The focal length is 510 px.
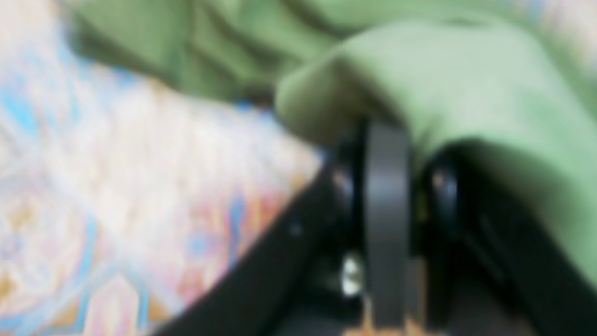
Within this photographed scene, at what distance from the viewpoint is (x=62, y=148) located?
1.256 feet

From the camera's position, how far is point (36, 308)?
32.2 centimetres

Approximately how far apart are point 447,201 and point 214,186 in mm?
278

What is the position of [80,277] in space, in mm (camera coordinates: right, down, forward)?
(-125, 65, 330)

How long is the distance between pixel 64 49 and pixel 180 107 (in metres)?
0.110

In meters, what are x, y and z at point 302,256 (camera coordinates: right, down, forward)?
(0.001, 0.014, 0.079)

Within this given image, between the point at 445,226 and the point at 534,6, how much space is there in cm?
42.8

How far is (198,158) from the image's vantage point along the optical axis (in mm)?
371

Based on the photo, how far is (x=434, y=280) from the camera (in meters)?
0.097

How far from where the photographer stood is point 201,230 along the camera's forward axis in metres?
0.341

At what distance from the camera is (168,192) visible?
0.359 meters

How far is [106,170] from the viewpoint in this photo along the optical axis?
371 millimetres

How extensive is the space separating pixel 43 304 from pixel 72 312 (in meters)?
0.018

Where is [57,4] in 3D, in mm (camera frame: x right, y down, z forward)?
(-189, -132, 460)

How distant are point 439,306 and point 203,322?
0.051 meters

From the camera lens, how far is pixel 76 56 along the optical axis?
0.428 m

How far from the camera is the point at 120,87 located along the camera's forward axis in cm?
40.7
